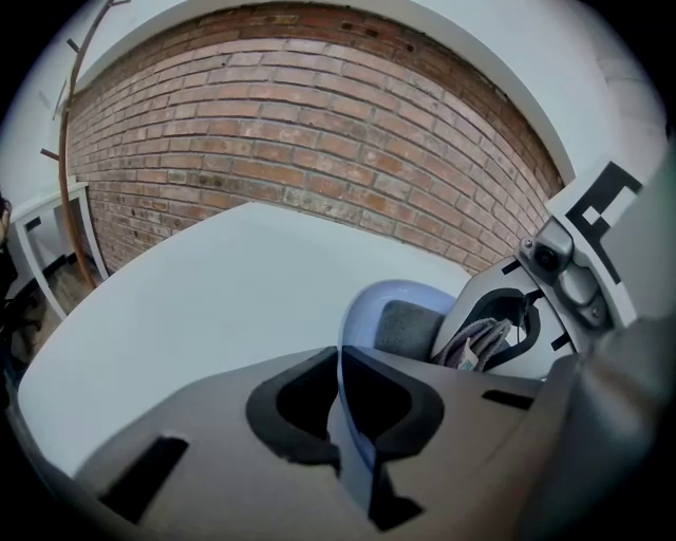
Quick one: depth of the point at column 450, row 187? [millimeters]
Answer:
roughly 434 mm
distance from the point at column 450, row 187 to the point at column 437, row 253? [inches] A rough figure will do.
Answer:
roughly 10 in
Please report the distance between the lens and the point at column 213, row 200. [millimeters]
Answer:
roughly 437 mm
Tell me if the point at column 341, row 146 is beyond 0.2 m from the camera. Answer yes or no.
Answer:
yes
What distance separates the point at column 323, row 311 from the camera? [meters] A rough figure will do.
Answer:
roughly 0.18 m
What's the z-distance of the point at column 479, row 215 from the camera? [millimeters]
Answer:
roughly 477 mm
